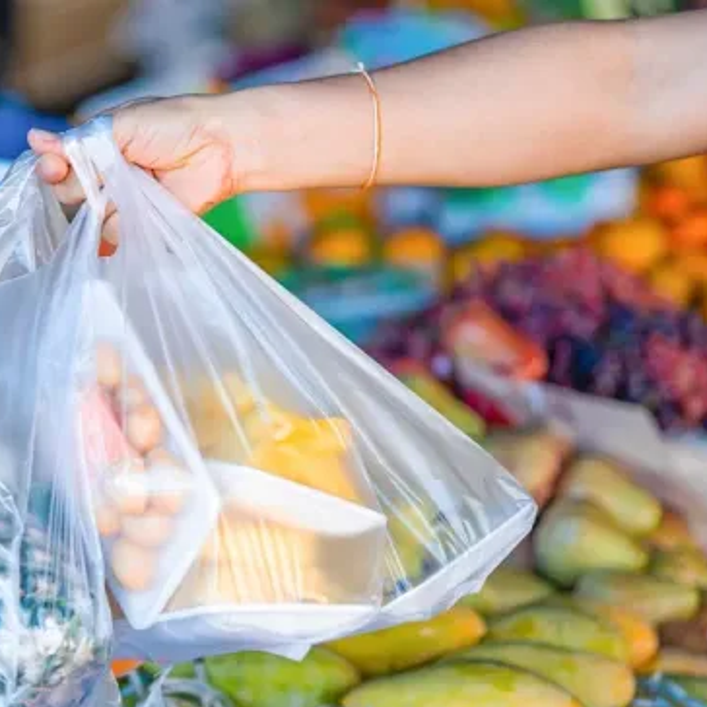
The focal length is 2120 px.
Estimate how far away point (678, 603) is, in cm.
139.9
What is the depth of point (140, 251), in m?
1.13
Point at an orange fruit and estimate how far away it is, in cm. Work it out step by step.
Location: (632, 243)
Edge pixels: (593, 241), (669, 243)
Size in pixels = √((669 − 593)² + (243 − 241)²) = 76 px
True size ≈ 7.6 cm
Distance from the camera = focal length × true size ÷ size in pixels = 2120 × 7.6 ÷ 76 = 212.0 cm
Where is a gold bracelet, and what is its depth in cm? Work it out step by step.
Location: (375, 127)
Edge pixels: (362, 65), (371, 187)
Size in pixels = √((371 − 362)² + (187 − 65)²) = 122 px
True size ≈ 7.0 cm
Distance from the camera = focal length × true size ÷ size in pixels = 2120 × 7.0 ÷ 122 = 121.6 cm
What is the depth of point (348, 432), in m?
1.13
